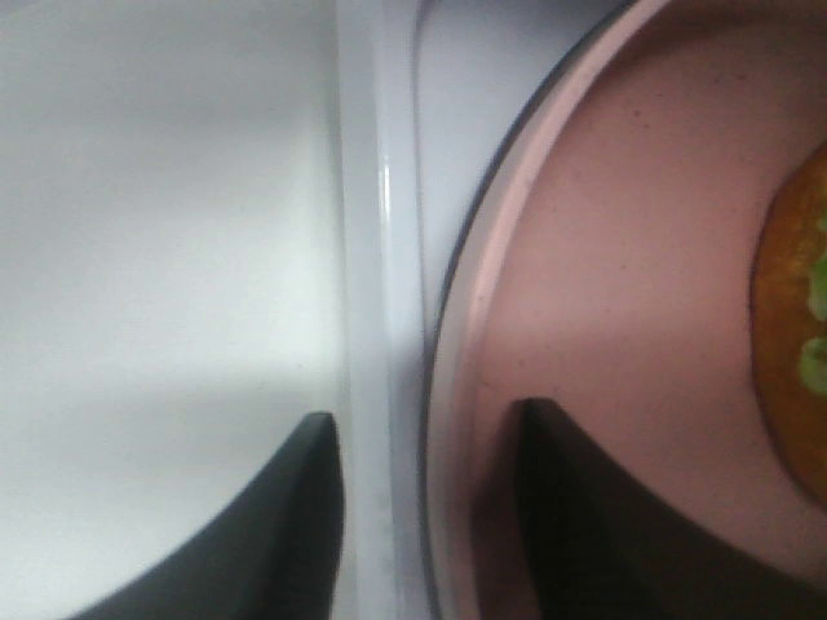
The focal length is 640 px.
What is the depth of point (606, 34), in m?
0.106
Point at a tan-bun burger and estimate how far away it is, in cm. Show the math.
Location: (787, 361)
Opposite edges: (788, 177), (788, 473)
Apparent size = 473 - 177 = 296 px
True size ≈ 6.6 cm
Depth = focal length · true size / apparent size = 640 · 6.6 / 296 = 14.3 cm
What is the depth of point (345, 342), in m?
0.167
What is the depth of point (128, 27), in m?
0.150
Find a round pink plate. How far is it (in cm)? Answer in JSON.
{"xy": [609, 258], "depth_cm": 13.2}
